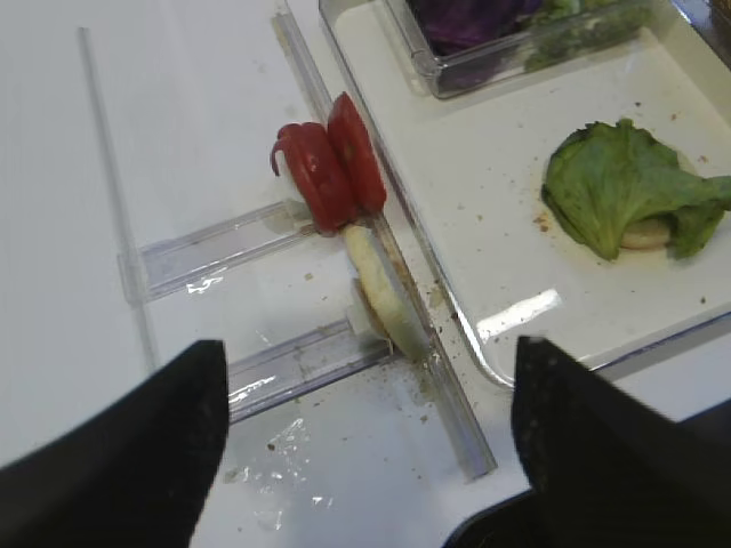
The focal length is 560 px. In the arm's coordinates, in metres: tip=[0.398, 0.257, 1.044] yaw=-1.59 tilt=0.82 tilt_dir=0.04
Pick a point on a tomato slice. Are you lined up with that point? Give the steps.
Tomato slice: pixel (348, 137)
Going straight down, the gripper lands at: (391, 465)
Gap right in the image ≈ -0.020 m
Gap up in the image ≈ 0.192 m
Image right, in the arm's axes = (cos(yaw), sin(yaw)) = (cos(-1.59), sin(-1.59)) = (-0.019, -1.000)
Image up, in the arm's axes = (-sin(yaw), cos(yaw)) = (1.000, -0.019)
Move = gap right × image right + gap up × image up = -0.020 × (-0.019, -1.000) + 0.192 × (1.000, -0.019) = (0.192, 0.016) m
New position = tip + move = (0.398, 0.257) + (0.192, 0.016) = (0.590, 0.273) m
Length of the move = √(0.192² + 0.016²) = 0.193 m
Lined up (within 0.02 m)? 0.193 ≥ 0.02, so no
